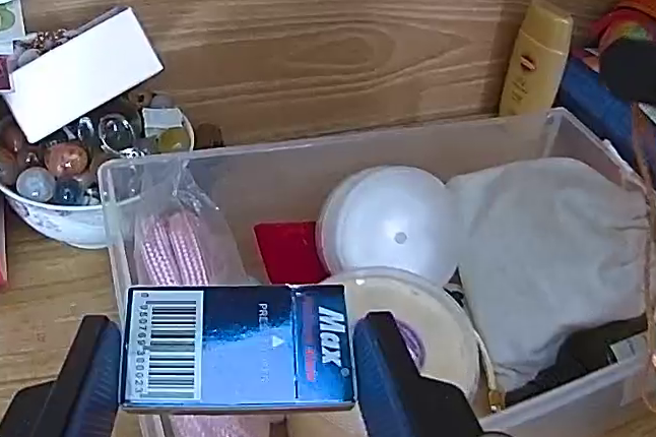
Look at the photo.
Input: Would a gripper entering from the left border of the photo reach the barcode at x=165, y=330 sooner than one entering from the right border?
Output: yes
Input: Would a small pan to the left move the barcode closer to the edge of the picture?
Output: no
